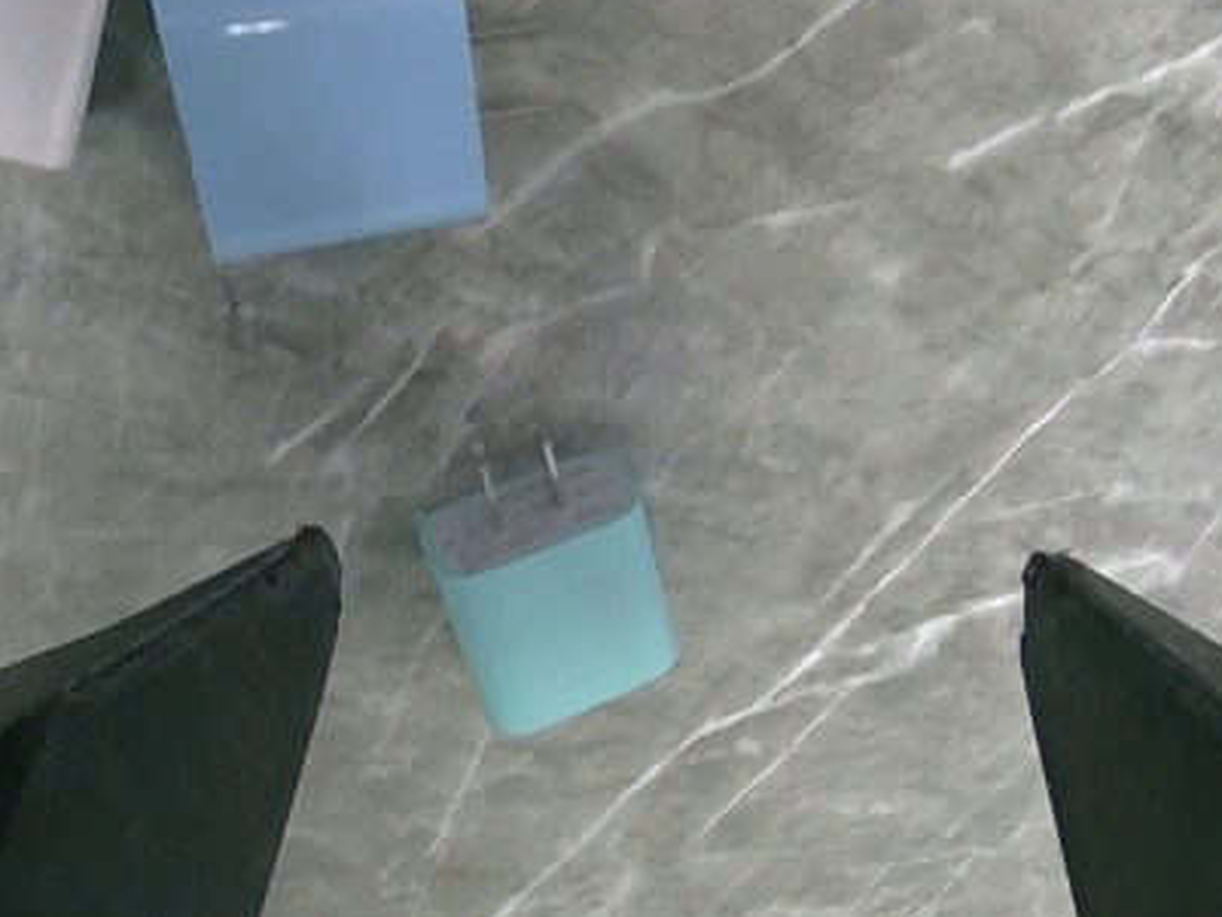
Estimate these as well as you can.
Operator: Planning a pinch grasp: is the teal cube adapter narrower than the 30 mm finger gap?
Robot: Nope.
Operator: How far is the teal cube adapter from where the picture was taken? Use millimeters. Roughly is fine. Number only.
Robot: 222
